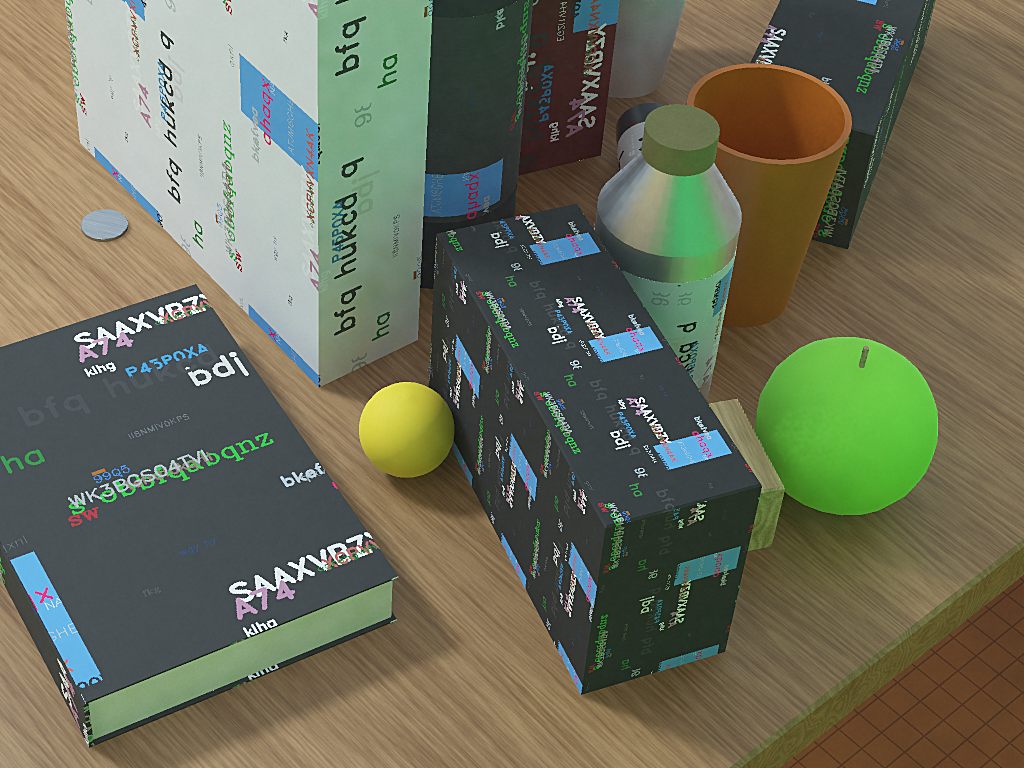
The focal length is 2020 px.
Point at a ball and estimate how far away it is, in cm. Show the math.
Pixel: (406, 429)
Opposite edges: (373, 396), (440, 463)
Size in the image = √((440 − 373)² + (463 − 396)²) = 95 px
True size ≈ 3.9 cm
Depth = focal length × true size / size in the image = 2020 × 3.9 / 95 = 82.9 cm
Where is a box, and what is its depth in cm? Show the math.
Pixel: (589, 447)
Opposite edges: (479, 224), (706, 656)
Size in the image = √((706 − 479)² + (656 − 224)²) = 488 px
True size ≈ 19.4 cm
Depth = focal length × true size / size in the image = 2020 × 19.4 / 488 = 80.3 cm
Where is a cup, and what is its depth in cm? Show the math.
Pixel: (772, 188)
Opposite edges: (761, 63), (796, 279)
Size in the image = √((796 − 761)² + (279 − 63)²) = 219 px
True size ≈ 9.9 cm
Depth = focal length × true size / size in the image = 2020 × 9.9 / 219 = 91.3 cm
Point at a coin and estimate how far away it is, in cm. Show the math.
Pixel: (104, 225)
Opposite edges: (81, 225), (127, 225)
Size in the image = 127 − 81 = 46 px
True size ≈ 2.1 cm
Depth = focal length × true size / size in the image = 2020 × 2.1 / 46 = 92.2 cm
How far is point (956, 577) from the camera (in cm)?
83.0
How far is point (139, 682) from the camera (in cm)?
73.8
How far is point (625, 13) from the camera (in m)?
1.006
